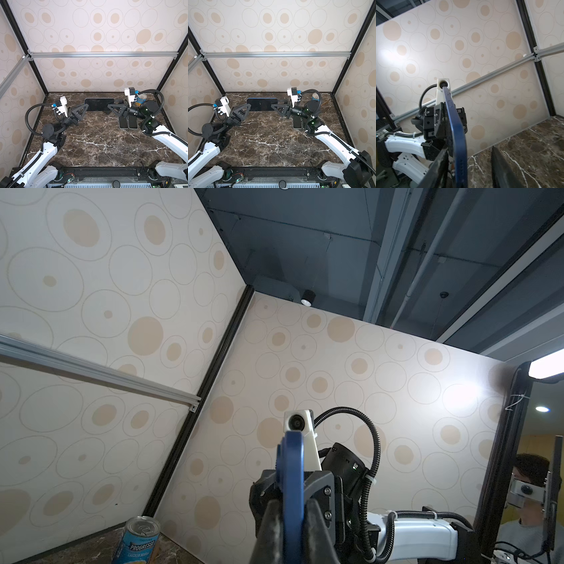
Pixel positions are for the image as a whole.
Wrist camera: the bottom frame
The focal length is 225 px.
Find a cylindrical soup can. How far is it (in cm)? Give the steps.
Location: (135, 548)
Edges: (118, 543), (151, 557)
Size in the image = √((151 − 118)² + (557 − 543)²) = 36 px
Actual size ≈ 8.3 cm
Depth = focal length × actual size / size in the image = 225 × 8.3 / 36 = 51.9 cm
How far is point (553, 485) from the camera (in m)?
0.579
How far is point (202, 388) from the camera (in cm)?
89.6
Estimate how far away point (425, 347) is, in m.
0.780
